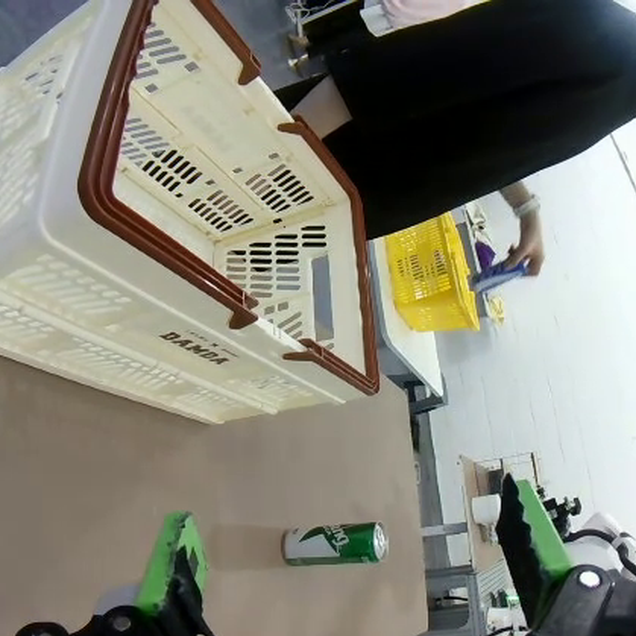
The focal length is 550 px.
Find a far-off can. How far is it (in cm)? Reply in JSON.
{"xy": [339, 542], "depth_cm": 68.0}
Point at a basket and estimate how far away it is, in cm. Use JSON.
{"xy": [146, 236], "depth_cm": 25.3}
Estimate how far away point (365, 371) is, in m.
0.56
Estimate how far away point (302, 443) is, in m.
0.82
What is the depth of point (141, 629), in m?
0.10
